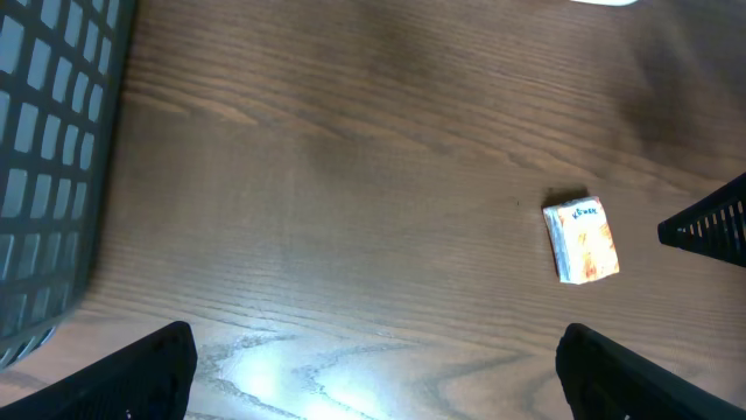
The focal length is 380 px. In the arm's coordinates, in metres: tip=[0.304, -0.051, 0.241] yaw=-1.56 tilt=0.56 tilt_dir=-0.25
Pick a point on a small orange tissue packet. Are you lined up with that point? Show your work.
Small orange tissue packet: at (586, 258)
Going straight down, the gripper lands at: (330, 270)
Error right in the picture ≈ 0.232 m
Error up in the picture ≈ 0.012 m
Picture right, in the arm's axes = (cos(yaw), sin(yaw)) = (cos(-1.56), sin(-1.56)) = (0.011, -1.000)
Picture up, in the arm's axes = (-sin(yaw), cos(yaw)) = (1.000, 0.011)
Move = error right × picture right + error up × picture up = 0.232 × (0.011, -1.000) + 0.012 × (1.000, 0.011) = (0.015, -0.232) m
New position = tip + move = (0.304, -0.051) + (0.015, -0.232) = (0.319, -0.283) m
Distance to move = √(0.015² + (-0.232)²) = 0.232 m
Lined up (within 0.02 m)? 0.232 ≥ 0.02, so no
